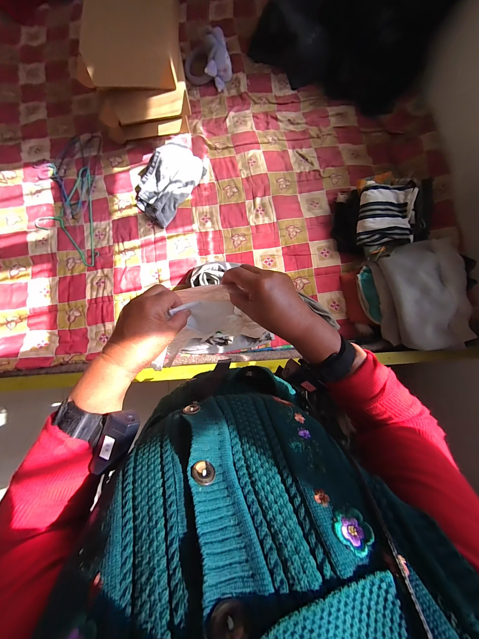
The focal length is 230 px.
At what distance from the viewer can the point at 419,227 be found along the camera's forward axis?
0.686 m

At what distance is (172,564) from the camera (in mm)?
157

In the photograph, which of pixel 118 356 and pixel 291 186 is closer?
pixel 118 356

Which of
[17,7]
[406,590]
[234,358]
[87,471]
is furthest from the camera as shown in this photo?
[17,7]

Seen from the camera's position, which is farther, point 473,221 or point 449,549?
point 473,221

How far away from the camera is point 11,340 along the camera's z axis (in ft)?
2.490

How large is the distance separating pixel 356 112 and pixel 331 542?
1.274 meters

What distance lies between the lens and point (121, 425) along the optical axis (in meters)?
0.254

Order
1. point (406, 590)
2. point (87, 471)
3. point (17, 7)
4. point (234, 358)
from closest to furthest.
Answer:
point (406, 590)
point (87, 471)
point (234, 358)
point (17, 7)

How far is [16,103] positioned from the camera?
2.921 ft

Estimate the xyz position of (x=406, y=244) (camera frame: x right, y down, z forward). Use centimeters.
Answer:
(51.4, -23.0, 70.1)

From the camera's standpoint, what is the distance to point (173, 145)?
2.644 ft

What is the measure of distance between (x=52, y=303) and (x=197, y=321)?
28.74 inches

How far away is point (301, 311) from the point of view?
296mm

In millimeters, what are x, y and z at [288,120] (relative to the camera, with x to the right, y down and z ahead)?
(190, -778, 888)

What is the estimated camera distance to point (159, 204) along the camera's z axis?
805mm

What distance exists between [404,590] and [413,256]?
2.482 ft

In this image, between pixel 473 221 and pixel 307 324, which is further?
pixel 473 221

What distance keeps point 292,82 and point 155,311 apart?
1144mm

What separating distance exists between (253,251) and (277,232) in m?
0.111

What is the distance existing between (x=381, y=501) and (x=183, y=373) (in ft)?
1.834

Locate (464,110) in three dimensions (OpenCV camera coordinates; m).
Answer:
(0.740, -0.688, 0.748)

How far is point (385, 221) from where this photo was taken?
710 mm
